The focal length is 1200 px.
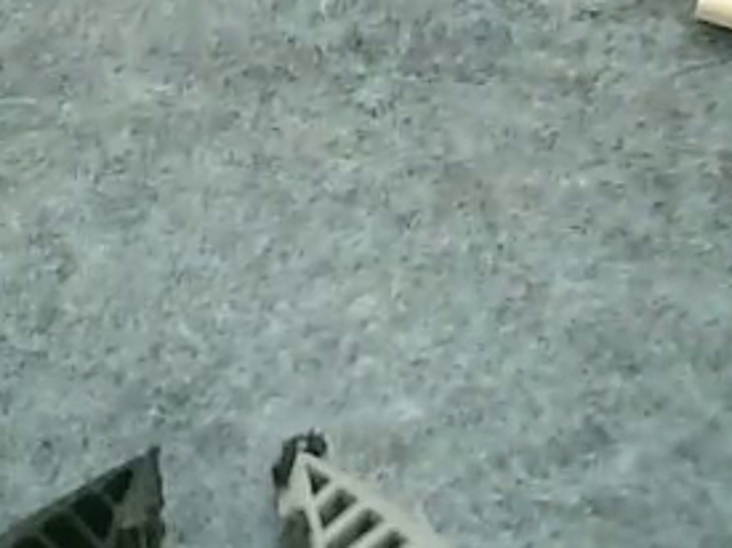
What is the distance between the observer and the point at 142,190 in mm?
196

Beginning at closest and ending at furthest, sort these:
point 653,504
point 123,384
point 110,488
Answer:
point 110,488 → point 653,504 → point 123,384

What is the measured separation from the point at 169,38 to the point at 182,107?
1.5 cm

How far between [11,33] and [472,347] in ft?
0.346

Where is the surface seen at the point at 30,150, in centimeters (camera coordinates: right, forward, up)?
(-5.8, 20.4, 2.2)

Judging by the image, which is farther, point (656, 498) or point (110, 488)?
point (656, 498)

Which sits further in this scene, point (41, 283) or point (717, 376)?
point (41, 283)

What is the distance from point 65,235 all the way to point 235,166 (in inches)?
1.21

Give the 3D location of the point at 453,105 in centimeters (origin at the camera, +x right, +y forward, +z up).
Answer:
(1.3, 19.1, 2.6)

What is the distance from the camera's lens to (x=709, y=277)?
0.565 ft

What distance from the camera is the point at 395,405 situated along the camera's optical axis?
17.3cm

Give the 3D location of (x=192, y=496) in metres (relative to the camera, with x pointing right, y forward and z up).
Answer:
(-0.025, 0.173, -0.032)

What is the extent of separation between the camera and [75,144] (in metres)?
0.203

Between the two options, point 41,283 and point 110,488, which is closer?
point 110,488

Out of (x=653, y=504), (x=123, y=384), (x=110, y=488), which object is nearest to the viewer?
(x=110, y=488)

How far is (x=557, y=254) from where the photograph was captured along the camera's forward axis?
178 millimetres

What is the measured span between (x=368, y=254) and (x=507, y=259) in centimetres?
2.0

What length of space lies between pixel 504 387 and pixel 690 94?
0.052 meters

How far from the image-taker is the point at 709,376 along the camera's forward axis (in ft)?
0.547

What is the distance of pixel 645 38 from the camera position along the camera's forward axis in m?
0.189

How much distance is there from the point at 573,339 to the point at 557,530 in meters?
0.027

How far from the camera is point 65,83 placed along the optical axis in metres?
0.209

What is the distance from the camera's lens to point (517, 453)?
0.548ft
